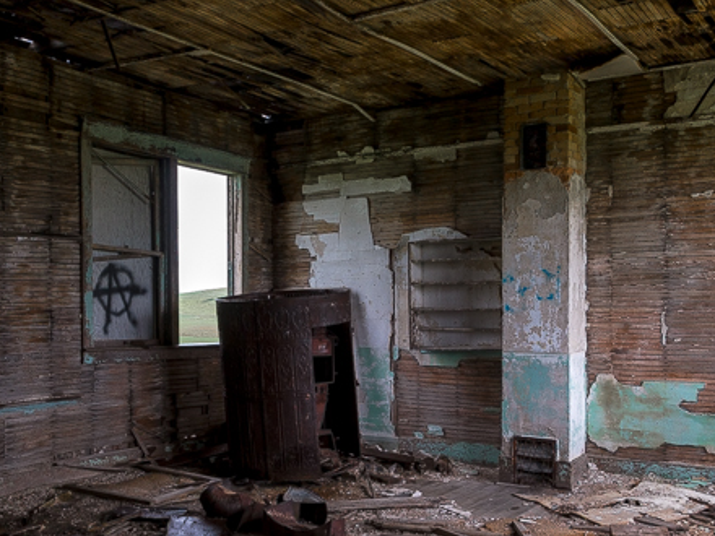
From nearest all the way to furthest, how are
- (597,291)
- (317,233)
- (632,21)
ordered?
(632,21), (597,291), (317,233)

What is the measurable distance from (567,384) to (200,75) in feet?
12.9

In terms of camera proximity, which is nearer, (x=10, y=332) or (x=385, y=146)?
(x=10, y=332)

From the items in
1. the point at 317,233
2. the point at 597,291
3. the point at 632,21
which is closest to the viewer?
the point at 632,21

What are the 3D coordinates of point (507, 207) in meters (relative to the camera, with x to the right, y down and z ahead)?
(1.24, -0.50, 6.15)

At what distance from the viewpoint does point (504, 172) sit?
617cm

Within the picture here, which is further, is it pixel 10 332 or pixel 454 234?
pixel 454 234

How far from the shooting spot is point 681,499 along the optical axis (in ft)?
17.7

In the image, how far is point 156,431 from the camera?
6416 mm

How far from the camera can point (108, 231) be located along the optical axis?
6.31 m

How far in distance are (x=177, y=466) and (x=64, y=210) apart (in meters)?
2.33

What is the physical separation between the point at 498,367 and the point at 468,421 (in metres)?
0.57

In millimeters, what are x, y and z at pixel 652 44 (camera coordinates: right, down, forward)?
(2118, -1605, 5467)

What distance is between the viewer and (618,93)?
6206 millimetres

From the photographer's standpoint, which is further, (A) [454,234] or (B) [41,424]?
(A) [454,234]

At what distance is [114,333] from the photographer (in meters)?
6.34

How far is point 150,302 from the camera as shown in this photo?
21.8 ft

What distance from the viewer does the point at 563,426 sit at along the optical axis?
5840 millimetres

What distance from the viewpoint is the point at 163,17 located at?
4852mm

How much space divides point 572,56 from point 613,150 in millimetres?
939

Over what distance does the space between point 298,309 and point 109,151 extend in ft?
7.32

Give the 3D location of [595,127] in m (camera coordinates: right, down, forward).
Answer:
(1.97, -1.16, 6.26)

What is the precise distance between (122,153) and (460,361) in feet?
11.7
